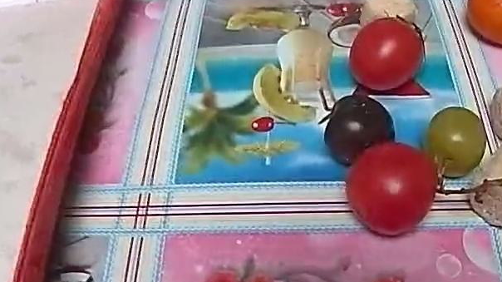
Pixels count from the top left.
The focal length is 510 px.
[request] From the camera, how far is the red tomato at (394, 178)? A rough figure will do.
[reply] approx. 16 cm
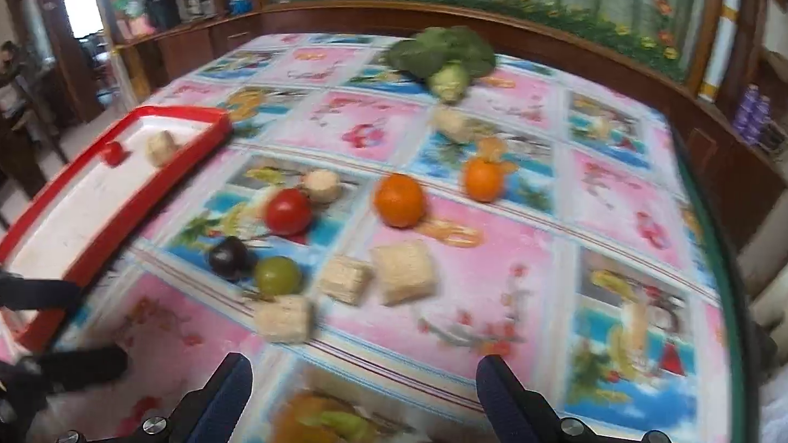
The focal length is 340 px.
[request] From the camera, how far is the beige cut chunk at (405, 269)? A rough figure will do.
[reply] approx. 17 cm
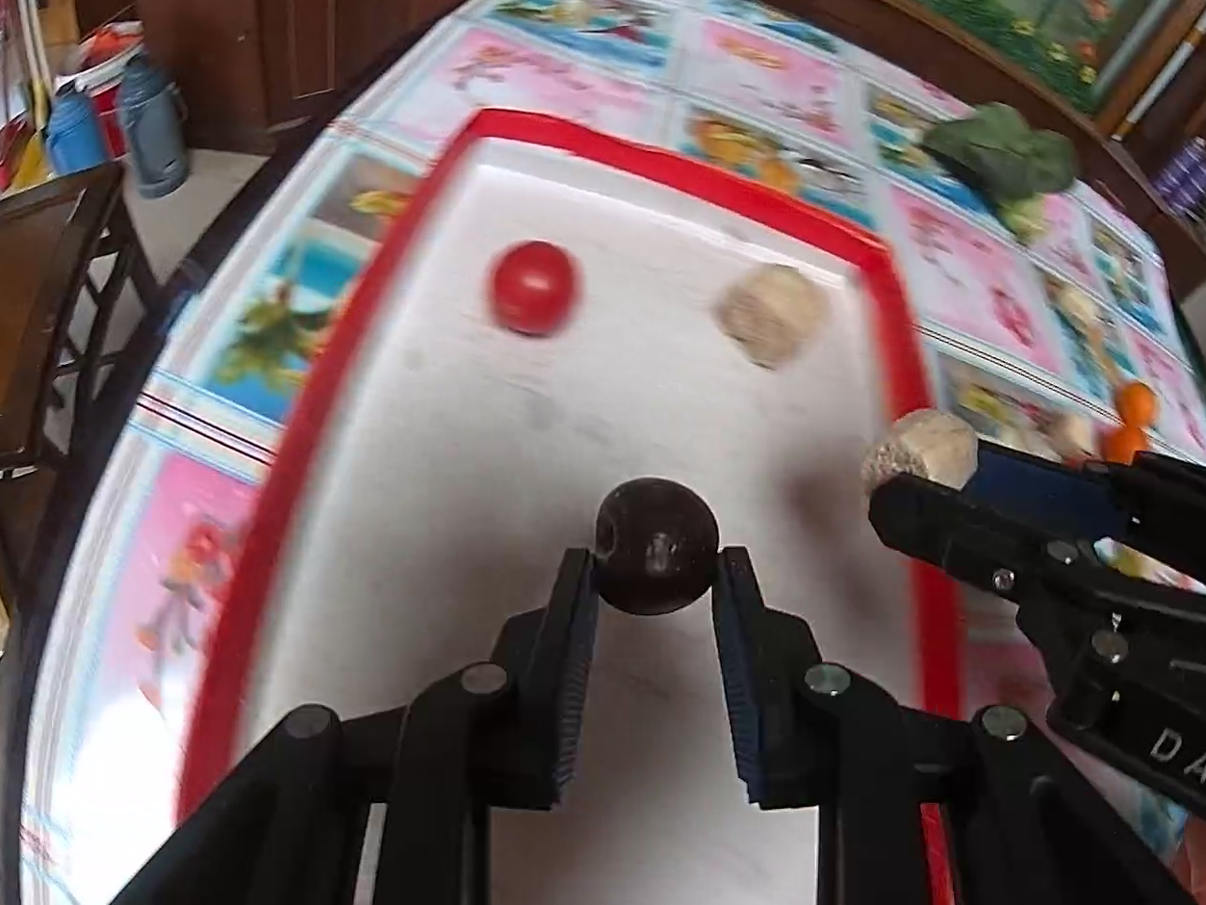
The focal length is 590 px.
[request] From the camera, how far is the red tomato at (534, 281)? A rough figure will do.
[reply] approx. 18 cm
